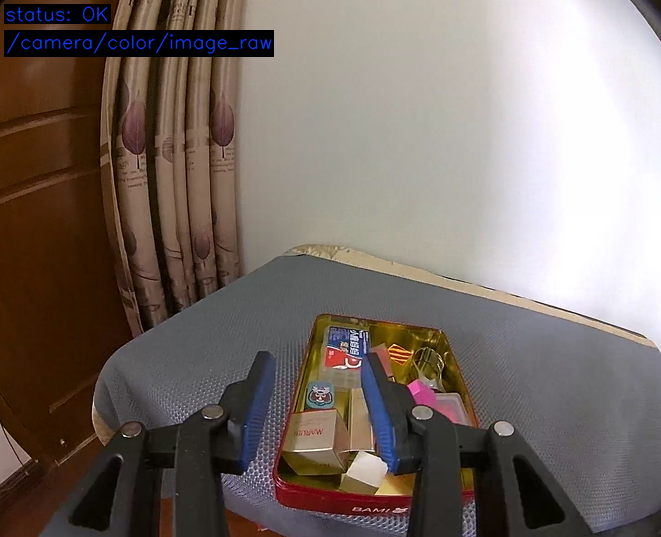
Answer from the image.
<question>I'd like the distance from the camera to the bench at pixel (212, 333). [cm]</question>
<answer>about 39.5 centimetres</answer>
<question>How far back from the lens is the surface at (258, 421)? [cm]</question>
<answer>about 8.1 centimetres</answer>
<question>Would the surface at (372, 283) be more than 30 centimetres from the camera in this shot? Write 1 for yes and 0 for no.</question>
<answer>1</answer>
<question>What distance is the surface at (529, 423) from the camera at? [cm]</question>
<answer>about 25.5 centimetres</answer>
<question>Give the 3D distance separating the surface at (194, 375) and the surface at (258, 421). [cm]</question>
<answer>about 28.9 centimetres</answer>
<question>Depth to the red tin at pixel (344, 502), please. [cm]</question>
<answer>about 15.2 centimetres</answer>
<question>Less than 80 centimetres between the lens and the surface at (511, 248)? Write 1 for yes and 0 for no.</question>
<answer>1</answer>
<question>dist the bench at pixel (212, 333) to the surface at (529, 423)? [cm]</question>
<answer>about 48.0 centimetres</answer>
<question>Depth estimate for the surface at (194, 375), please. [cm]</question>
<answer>about 31.1 centimetres</answer>
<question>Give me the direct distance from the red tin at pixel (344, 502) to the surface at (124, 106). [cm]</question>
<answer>about 82.2 centimetres</answer>
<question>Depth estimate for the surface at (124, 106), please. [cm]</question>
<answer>about 45.2 centimetres</answer>
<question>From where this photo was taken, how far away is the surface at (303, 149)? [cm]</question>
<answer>about 74.3 centimetres</answer>
